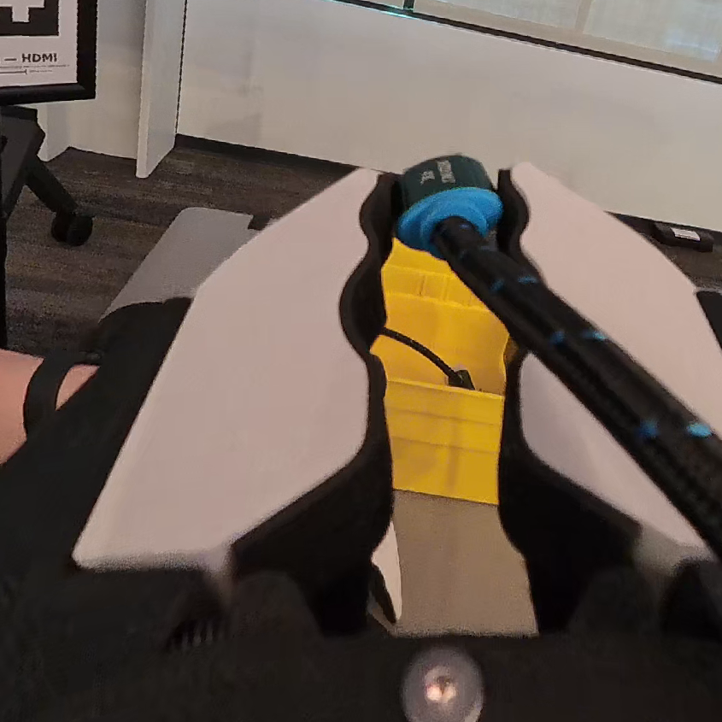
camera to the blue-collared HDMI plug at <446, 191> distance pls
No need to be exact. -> about 0.11 m
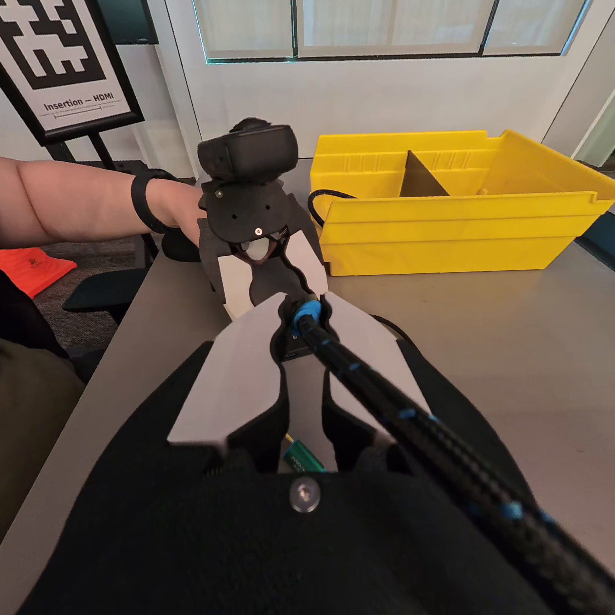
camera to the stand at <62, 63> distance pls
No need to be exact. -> about 0.56 m
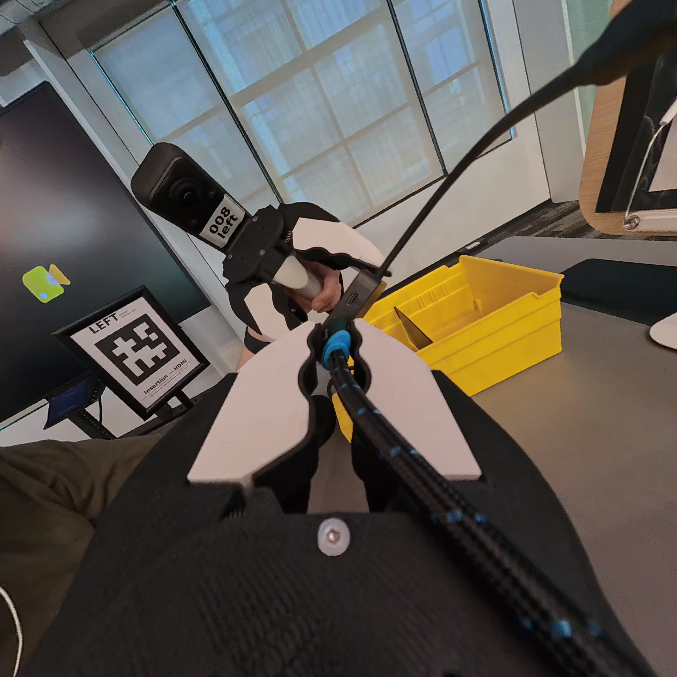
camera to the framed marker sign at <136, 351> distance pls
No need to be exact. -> about 0.81 m
